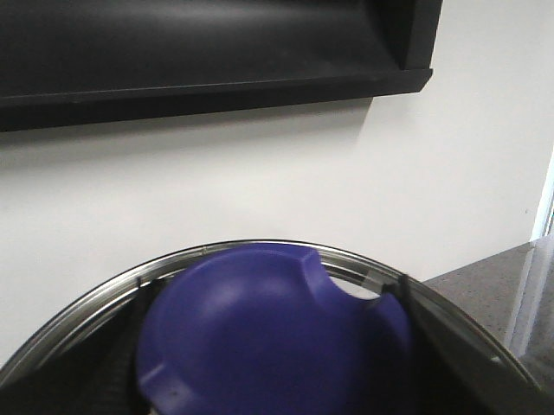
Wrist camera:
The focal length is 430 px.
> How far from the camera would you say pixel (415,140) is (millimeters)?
approx. 542 millimeters
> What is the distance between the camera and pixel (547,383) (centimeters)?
approx. 47.9 centimeters
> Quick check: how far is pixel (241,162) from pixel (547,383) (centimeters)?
approx. 42.0 centimeters
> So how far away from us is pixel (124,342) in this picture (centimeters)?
approx. 7.9 centimeters
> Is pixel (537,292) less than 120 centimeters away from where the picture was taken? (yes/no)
yes
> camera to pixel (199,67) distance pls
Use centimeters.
approx. 32.0 centimeters
